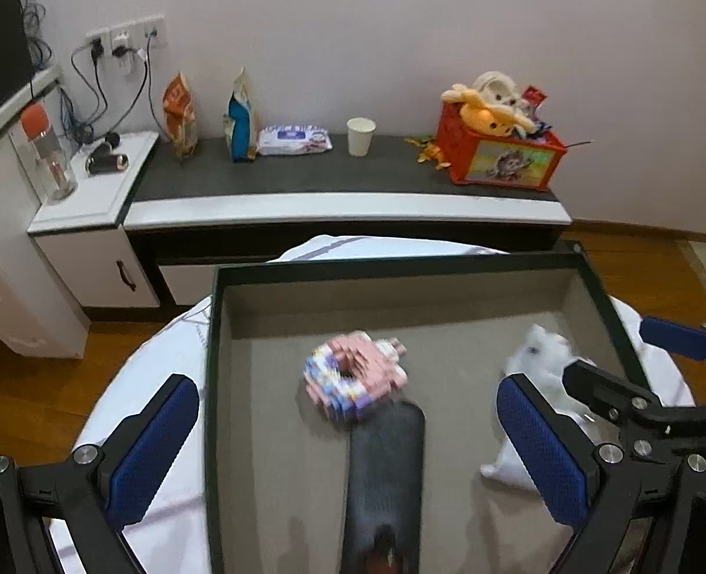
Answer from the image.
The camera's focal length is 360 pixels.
### How far does the long black remote-like case near (385,521) lie from the point of view of this shot? Reply in plain English.
Along the camera's viewing axis, the long black remote-like case near (385,521) is 169 millimetres out.

### Range to the shallow dark-rimmed tray near (499,263)? Reply in plain English.
The shallow dark-rimmed tray near (499,263) sits 248 millimetres from the camera.

### Can you tell how far pixel (459,42) is from the camera? Reply in plain English.
In camera coordinates, pixel (459,42) has a depth of 802 millimetres.

